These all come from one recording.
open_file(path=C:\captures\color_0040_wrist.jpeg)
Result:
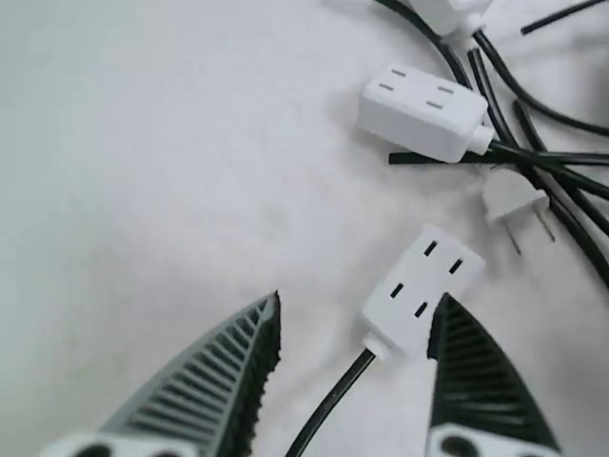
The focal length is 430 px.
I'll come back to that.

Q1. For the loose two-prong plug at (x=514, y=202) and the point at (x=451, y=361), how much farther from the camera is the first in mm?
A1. 79 millimeters

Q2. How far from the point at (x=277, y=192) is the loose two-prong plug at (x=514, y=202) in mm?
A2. 109 millimeters

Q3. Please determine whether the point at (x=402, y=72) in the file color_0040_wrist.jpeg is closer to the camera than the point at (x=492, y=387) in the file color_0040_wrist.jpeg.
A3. No

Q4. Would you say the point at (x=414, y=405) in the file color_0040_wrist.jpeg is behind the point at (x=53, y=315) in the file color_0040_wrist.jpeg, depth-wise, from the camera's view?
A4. No

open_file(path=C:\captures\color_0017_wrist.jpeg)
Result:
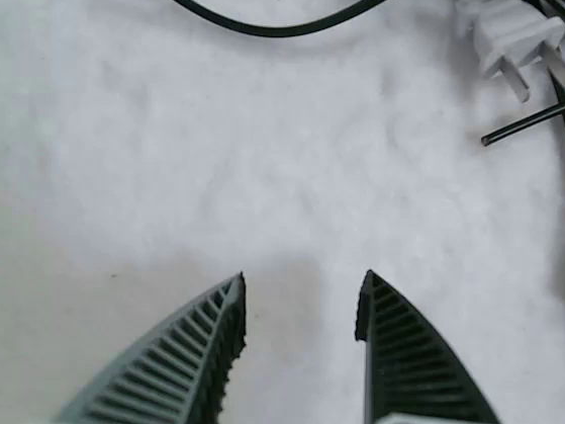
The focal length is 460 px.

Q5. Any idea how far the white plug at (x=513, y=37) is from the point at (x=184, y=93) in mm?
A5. 107 millimeters

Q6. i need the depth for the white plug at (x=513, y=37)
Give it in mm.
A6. 146 millimeters

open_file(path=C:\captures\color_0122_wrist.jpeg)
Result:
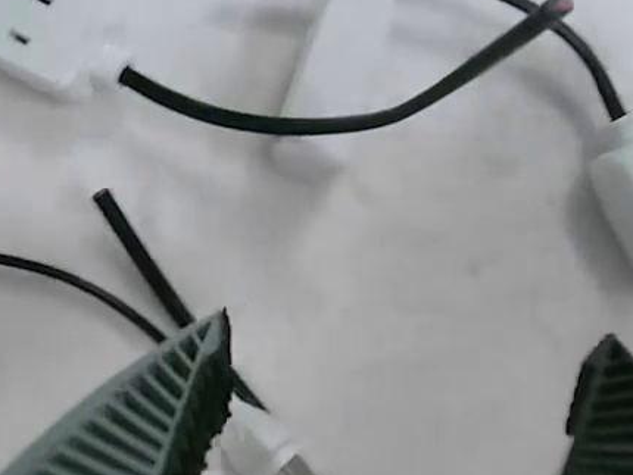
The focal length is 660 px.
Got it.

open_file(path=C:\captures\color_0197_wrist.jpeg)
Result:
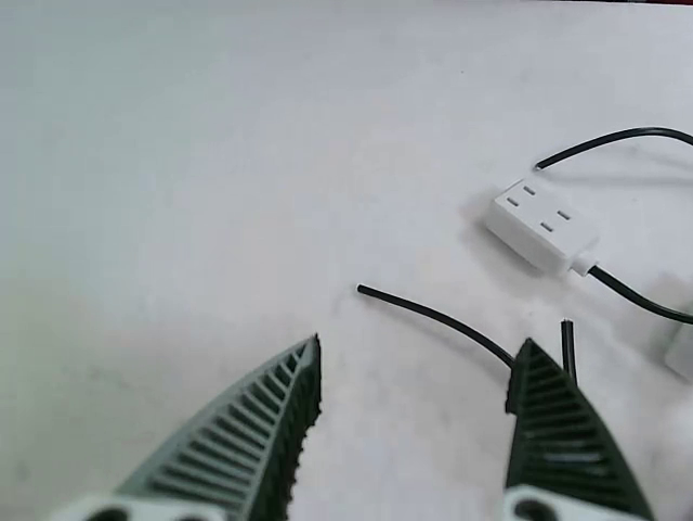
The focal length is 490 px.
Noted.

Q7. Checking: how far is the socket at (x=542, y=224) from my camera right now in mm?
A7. 236 millimeters

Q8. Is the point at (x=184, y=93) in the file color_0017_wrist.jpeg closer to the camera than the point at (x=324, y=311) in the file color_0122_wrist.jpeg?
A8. Yes

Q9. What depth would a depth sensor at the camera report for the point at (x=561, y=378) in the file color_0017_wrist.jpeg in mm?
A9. 137 millimeters

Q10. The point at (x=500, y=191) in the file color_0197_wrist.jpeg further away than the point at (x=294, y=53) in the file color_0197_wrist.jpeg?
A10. No

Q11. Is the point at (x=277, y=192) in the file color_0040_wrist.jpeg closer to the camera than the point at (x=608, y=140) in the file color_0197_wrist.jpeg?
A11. Yes

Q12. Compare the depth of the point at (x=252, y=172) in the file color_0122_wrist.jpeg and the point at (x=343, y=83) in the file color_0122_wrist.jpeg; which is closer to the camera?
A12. The point at (x=343, y=83) in the file color_0122_wrist.jpeg

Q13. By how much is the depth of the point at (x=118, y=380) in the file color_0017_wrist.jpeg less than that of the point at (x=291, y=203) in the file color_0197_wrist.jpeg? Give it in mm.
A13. 190 millimeters

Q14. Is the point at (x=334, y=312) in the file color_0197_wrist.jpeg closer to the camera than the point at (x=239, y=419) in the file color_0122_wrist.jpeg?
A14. No

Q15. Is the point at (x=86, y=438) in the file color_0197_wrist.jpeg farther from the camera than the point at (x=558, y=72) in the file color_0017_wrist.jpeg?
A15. Yes

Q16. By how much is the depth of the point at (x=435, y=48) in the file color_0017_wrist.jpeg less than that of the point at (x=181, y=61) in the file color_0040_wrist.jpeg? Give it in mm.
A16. 92 millimeters

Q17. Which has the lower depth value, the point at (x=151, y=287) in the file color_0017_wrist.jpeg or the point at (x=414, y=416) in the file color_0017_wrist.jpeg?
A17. The point at (x=414, y=416) in the file color_0017_wrist.jpeg

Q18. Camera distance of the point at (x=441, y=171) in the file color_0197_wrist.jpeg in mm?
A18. 288 millimeters

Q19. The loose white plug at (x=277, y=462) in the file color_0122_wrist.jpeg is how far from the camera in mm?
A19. 190 millimeters

